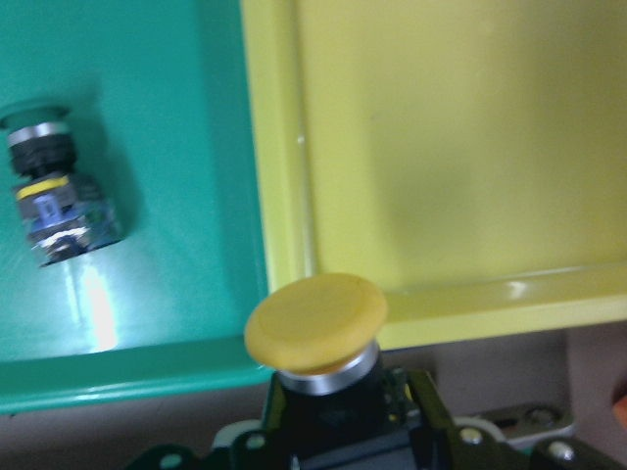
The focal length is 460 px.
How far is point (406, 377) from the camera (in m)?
0.143
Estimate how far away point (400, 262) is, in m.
0.272
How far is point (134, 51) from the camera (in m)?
0.255
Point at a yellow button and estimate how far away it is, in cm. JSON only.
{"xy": [318, 320], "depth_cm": 13.0}
